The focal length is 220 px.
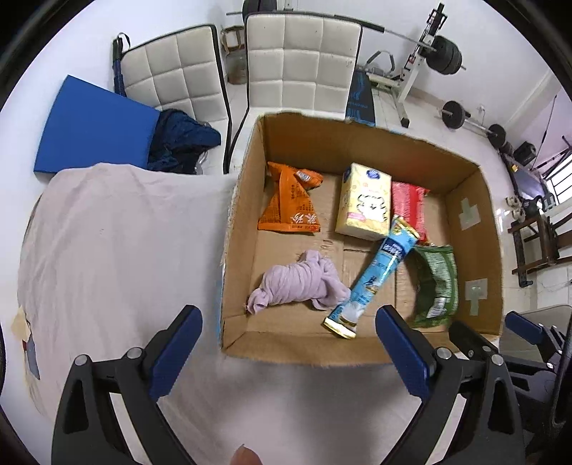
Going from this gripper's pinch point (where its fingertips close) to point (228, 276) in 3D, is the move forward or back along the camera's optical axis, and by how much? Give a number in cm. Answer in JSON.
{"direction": "forward", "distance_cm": 3.2}

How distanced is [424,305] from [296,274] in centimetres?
16.8

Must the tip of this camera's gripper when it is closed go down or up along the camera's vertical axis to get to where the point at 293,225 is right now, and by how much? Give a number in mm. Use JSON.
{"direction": "up", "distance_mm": 52}

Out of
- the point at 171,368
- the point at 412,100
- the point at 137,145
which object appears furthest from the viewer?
the point at 412,100

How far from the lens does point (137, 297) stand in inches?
9.14

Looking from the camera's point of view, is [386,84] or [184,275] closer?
[184,275]

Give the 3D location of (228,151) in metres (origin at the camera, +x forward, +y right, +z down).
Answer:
(0.636, -0.195, -0.284)

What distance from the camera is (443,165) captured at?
0.746 feet

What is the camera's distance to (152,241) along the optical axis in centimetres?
25.3

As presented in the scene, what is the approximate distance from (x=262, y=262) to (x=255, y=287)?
0.030m

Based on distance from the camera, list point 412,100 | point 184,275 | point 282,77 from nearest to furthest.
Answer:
1. point 184,275
2. point 282,77
3. point 412,100

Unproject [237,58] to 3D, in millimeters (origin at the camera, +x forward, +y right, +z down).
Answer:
(1085, -361, -1265)

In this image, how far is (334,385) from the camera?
22.1 centimetres

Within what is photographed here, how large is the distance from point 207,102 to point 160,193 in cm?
52.3

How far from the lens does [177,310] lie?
234 millimetres

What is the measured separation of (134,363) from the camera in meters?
0.059

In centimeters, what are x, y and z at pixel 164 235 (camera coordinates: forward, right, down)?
(25.7, -16.7, -0.8)

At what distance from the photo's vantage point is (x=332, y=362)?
5.55 inches

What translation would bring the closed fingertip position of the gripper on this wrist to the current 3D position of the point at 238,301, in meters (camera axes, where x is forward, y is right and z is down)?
(0.059, -0.046, 0.020)

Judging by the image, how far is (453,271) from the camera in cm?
21.2

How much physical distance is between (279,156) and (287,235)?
10.0 cm

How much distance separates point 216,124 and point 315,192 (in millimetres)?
595

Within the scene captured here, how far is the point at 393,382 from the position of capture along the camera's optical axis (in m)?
0.221

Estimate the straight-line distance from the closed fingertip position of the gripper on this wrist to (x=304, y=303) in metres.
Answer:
0.114

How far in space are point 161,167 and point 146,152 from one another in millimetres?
92

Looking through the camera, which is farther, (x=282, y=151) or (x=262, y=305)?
(x=282, y=151)

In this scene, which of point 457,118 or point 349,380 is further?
point 457,118
